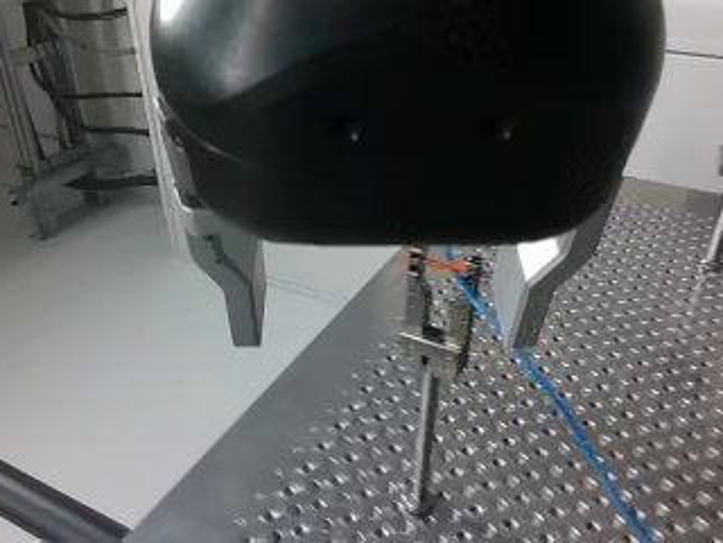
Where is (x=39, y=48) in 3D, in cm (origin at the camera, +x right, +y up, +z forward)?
(-90.4, 62.5, 191.7)

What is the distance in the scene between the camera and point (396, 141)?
81mm

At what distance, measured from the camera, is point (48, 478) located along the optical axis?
128.5 centimetres

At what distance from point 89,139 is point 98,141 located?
2.7cm

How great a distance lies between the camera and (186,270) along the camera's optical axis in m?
1.878

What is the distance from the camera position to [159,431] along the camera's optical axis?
138.7 centimetres

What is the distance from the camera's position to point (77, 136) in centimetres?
208.1

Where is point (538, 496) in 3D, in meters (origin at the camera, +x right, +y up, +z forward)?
(0.103, -0.130, 0.400)

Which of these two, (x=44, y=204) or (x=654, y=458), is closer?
(x=654, y=458)

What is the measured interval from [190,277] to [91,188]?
0.540m

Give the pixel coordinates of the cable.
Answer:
[568,412]

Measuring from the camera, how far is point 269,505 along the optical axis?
0.391 metres

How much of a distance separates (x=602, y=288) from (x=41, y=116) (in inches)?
75.25

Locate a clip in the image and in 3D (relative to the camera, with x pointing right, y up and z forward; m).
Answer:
[432,340], at (0.033, -0.033, 0.324)

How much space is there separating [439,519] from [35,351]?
1.458 m

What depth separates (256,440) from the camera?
43.5cm

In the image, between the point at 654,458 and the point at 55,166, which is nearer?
the point at 654,458

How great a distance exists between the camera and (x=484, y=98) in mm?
78

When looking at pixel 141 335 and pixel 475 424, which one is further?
pixel 141 335
